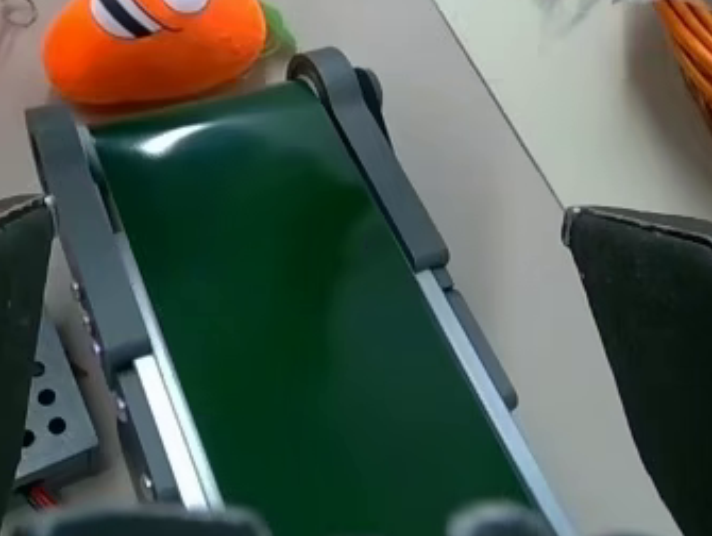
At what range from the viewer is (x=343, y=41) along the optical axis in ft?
1.259

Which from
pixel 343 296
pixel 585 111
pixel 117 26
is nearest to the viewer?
pixel 343 296

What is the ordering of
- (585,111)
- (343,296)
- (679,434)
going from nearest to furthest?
1. (679,434)
2. (343,296)
3. (585,111)

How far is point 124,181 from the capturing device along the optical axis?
0.256 m

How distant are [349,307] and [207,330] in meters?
0.043

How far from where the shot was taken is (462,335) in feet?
0.858

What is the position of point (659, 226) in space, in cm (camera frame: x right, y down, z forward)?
(3.0, -0.4, 8.7)

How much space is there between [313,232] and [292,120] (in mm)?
44

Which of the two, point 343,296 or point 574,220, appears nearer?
point 574,220

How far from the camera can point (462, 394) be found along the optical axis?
25.2 cm

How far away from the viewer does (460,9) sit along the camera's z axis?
1.355 ft

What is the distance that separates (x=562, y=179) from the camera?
377 mm

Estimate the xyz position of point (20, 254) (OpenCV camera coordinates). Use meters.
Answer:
(-0.035, -0.001, 0.084)

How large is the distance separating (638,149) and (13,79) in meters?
0.277

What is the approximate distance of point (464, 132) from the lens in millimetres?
377

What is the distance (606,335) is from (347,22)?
315 mm

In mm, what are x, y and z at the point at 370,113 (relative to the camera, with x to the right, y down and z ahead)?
(5, -53, 288)

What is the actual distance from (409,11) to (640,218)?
33.2cm

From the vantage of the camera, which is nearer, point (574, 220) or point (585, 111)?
point (574, 220)

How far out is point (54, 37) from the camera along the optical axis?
12.28 inches

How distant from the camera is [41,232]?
0.298ft

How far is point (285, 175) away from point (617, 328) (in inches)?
7.29

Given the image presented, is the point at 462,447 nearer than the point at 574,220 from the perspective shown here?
No
